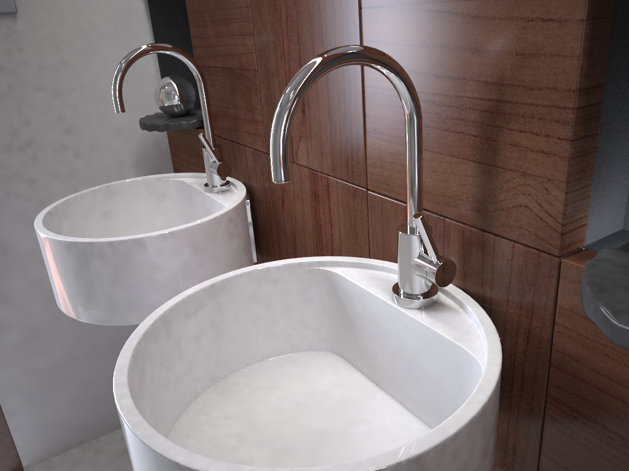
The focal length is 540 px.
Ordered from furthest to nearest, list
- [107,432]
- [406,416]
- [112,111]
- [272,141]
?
[107,432] → [112,111] → [406,416] → [272,141]

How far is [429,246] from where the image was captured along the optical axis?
601 mm

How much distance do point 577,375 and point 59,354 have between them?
4.76ft

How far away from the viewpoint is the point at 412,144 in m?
0.60

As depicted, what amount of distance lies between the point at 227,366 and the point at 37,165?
93 centimetres

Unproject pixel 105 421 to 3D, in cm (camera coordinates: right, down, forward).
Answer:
(-66, 59, 172)

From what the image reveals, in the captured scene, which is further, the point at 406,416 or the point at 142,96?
the point at 142,96

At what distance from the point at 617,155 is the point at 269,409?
0.51 m

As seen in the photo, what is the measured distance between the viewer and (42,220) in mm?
1047

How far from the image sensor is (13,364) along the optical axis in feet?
4.99

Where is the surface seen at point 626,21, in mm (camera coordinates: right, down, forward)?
(285, -196, 498)

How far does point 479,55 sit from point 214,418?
0.55 meters

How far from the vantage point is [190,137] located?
140 centimetres

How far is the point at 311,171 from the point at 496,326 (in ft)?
1.35

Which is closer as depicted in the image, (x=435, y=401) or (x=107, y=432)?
(x=435, y=401)

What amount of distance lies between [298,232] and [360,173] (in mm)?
255

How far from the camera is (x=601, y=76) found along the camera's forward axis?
495 millimetres

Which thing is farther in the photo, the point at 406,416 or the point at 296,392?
the point at 296,392

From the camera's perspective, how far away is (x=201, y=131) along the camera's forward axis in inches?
52.0

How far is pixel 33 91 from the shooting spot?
1.36 meters

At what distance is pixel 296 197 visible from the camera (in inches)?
39.0

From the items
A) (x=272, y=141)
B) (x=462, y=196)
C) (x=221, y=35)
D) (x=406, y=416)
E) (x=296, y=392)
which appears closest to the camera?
(x=272, y=141)

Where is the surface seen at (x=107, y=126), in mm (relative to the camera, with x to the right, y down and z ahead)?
(-561, -295, 1474)
